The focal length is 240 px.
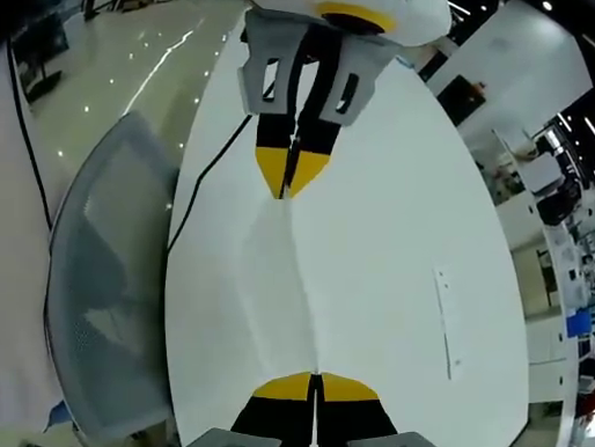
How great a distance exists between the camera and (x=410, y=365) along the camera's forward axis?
1.293ft

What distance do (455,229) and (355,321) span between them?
0.470 metres

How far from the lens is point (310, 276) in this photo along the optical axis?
415 millimetres

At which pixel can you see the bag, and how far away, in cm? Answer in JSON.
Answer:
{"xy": [295, 281], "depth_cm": 40.1}

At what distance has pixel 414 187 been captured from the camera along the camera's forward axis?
64.1 cm

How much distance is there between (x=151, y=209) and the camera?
37.4cm

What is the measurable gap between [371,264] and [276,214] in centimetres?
21.0

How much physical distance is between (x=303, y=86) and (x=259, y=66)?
2.192 feet

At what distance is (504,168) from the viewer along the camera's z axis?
2.141m

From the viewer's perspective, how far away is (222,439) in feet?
0.147

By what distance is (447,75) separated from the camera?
2.147 metres

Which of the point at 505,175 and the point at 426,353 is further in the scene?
the point at 505,175

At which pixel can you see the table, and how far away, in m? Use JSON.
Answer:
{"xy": [405, 306], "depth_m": 0.452}

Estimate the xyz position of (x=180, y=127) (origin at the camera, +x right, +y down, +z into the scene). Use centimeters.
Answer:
(-91.4, -76.6, 165.5)

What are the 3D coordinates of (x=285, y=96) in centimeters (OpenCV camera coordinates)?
(-0.8, -7.2, 12.6)

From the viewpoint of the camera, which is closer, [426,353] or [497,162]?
[426,353]

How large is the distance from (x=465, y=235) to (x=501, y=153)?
238.6 cm

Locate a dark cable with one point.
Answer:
[197, 184]

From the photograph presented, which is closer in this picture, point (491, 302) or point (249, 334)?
point (249, 334)

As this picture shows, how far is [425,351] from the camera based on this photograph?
1.373 feet
